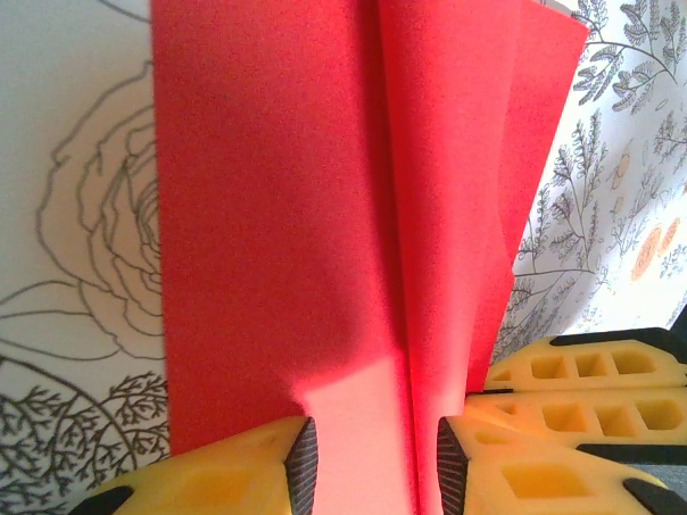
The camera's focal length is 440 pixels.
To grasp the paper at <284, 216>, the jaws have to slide left.
